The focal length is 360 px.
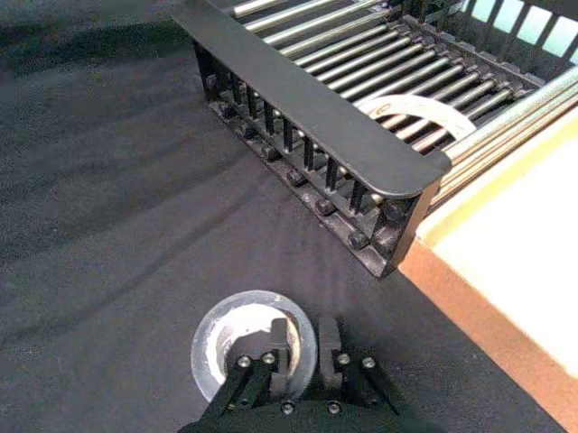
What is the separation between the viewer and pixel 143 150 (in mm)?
285

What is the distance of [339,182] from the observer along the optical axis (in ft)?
0.779

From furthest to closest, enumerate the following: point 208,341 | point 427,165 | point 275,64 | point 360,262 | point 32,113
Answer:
point 32,113, point 360,262, point 275,64, point 208,341, point 427,165

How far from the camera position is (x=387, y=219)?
18.6cm

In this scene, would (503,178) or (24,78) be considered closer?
(503,178)

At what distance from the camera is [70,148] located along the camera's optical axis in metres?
0.289

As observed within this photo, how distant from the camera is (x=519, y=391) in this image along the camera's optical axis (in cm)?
17.4

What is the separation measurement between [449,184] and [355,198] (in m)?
0.051

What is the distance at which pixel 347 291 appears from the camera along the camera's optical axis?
20.8 centimetres

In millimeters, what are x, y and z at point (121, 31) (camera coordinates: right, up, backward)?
(-195, 220, -405)

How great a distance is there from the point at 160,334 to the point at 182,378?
0.029 meters

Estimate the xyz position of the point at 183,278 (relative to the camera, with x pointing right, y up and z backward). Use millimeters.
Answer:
(-65, -34, -216)

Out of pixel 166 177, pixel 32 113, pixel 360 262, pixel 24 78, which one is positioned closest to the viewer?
pixel 360 262

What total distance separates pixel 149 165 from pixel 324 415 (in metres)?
0.226

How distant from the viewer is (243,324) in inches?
7.33

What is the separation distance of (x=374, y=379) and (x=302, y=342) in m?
0.041

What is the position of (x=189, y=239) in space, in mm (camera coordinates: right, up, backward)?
(-67, -12, -233)

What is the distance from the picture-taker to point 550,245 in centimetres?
22.0

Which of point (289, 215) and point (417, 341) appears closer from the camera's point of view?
point (417, 341)

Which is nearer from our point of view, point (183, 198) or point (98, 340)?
point (98, 340)

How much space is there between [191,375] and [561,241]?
0.771 feet

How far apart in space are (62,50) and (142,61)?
9.8cm

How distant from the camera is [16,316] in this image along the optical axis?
0.672 feet
